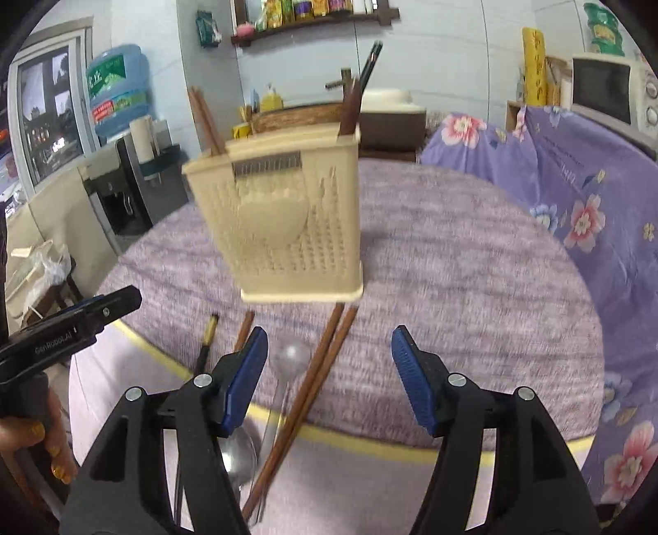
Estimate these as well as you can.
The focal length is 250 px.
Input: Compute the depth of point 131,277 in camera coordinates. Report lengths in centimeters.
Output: About 32.5 cm
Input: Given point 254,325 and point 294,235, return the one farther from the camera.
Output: Point 254,325
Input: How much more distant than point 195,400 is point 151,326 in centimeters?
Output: About 18.3 cm
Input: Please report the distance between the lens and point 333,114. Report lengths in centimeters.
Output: About 70.8 cm
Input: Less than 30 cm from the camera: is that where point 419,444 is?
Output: Yes
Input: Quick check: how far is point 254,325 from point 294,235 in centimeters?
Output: About 10.1 cm
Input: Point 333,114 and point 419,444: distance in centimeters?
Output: About 83.8 cm
